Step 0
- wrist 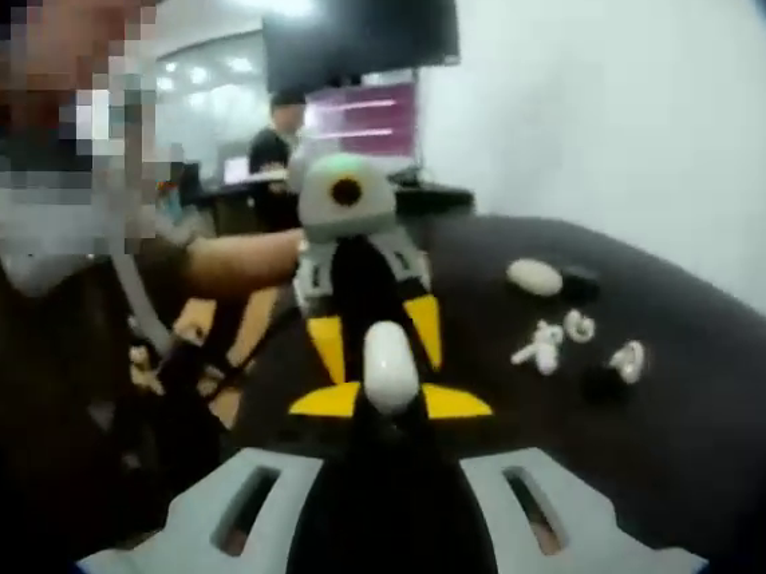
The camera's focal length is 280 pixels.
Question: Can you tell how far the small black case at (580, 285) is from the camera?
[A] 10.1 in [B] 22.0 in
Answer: [A] 10.1 in

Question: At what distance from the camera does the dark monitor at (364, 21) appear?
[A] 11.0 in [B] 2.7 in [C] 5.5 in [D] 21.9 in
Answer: [D] 21.9 in

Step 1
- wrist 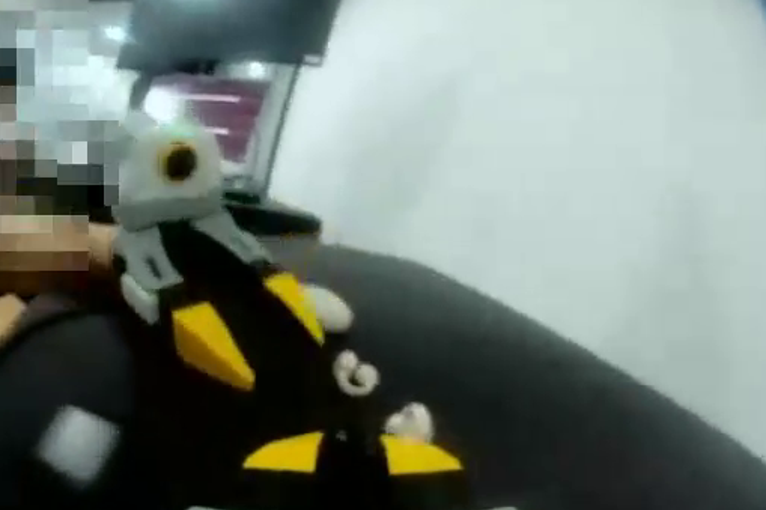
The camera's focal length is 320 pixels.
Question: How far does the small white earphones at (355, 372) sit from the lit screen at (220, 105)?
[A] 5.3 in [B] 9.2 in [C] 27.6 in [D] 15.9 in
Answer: [C] 27.6 in

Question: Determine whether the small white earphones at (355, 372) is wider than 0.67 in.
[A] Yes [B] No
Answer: [A] Yes

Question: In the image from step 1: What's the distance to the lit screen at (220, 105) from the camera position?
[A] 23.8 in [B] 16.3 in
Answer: [A] 23.8 in

